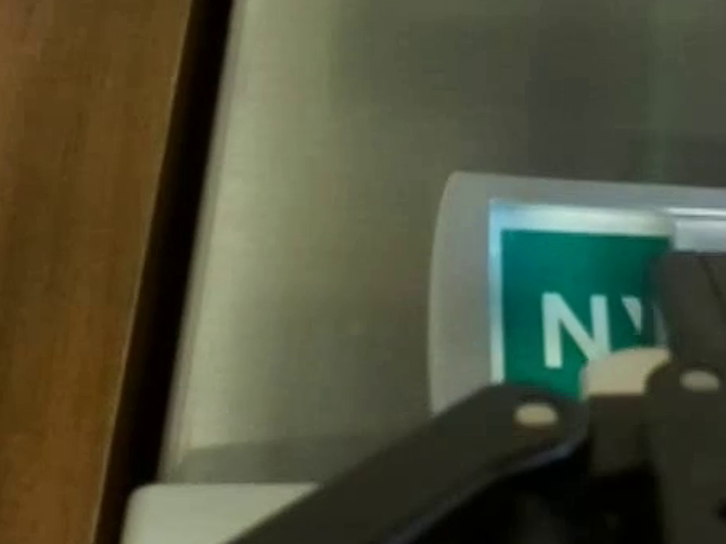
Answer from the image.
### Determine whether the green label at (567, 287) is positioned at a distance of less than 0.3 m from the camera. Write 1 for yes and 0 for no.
1

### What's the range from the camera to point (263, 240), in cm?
Approximately 19.1 cm

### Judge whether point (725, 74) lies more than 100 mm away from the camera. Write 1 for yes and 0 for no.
1

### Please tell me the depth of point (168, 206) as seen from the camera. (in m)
Approximately 0.216 m

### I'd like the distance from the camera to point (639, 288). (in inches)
Approximately 7.1 in

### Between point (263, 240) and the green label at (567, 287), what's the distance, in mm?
Approximately 49 mm

